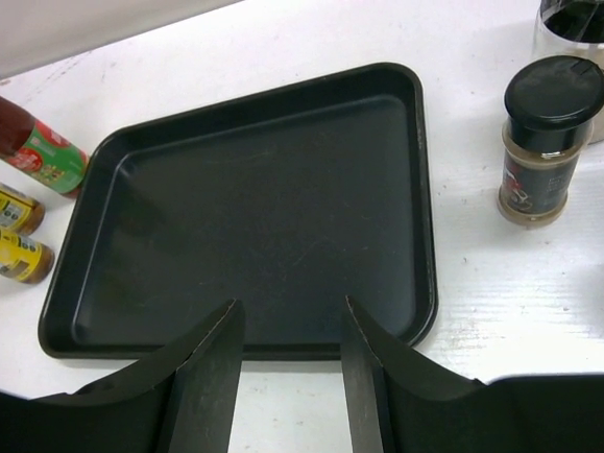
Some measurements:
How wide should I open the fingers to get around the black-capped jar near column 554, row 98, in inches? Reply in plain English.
The breadth of the black-capped jar near column 554, row 98 is about 1.5 in.
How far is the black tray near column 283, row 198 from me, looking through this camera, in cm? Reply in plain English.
From where the picture was taken, the black tray near column 283, row 198 is about 34.8 cm away.
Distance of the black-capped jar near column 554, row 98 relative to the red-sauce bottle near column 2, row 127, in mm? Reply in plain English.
The black-capped jar near column 554, row 98 lies at a distance from the red-sauce bottle near column 2, row 127 of about 428 mm.
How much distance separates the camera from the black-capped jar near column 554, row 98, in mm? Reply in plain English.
Looking through the camera, the black-capped jar near column 554, row 98 is about 181 mm away.
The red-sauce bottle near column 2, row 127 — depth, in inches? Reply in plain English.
In this image, the depth of the red-sauce bottle near column 2, row 127 is roughly 14.4 in.
